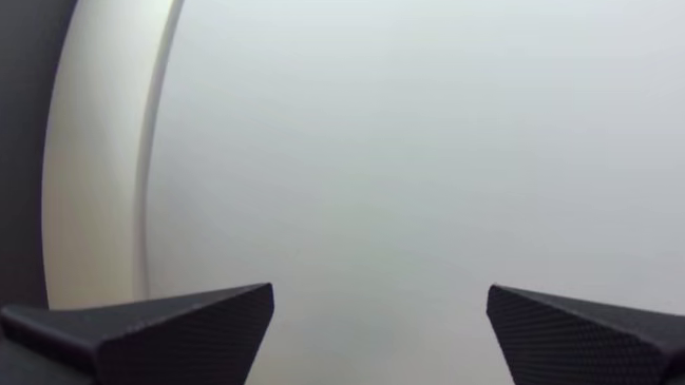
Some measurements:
What's the depth to point x=649, y=241 in millimetres? No need to be exact. Don't use digits.
four hundred eighteen millimetres

depth from camera for point x=76, y=77
Give it in millimetres. No need to be exact. Don't use digits.
seven hundred ninety-nine millimetres

is point x=658, y=61 more distant from the lens than point x=198, y=42
True or false?
false

Can you tell if point x=128, y=126 is more than 300 millimetres away from the camera? True or false?
true

In terms of distance from the camera, does point x=444, y=72 exceed point x=165, y=119? True or false?
false

